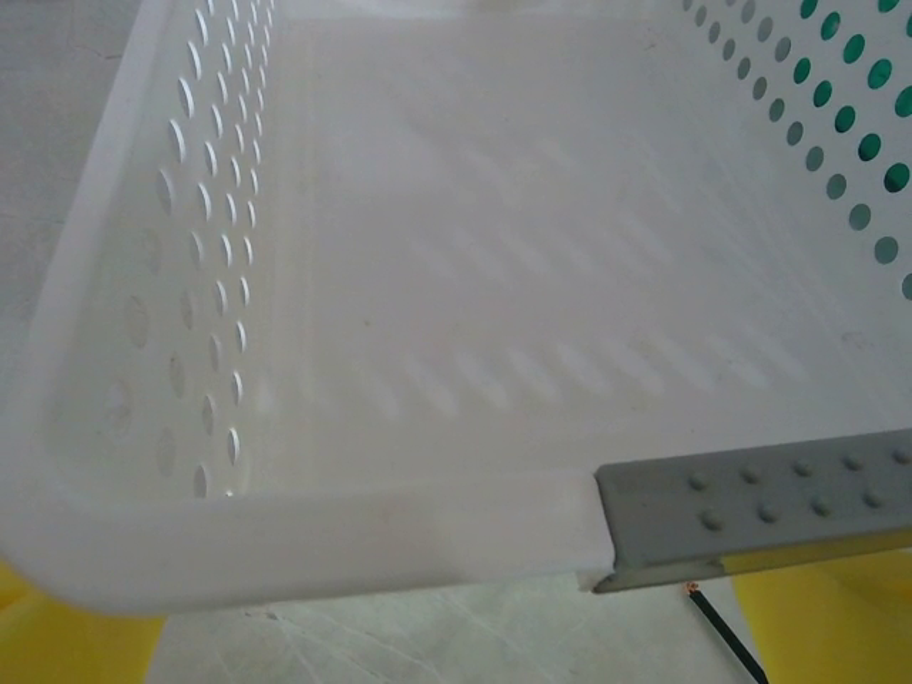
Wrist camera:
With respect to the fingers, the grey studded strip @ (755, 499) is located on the right.
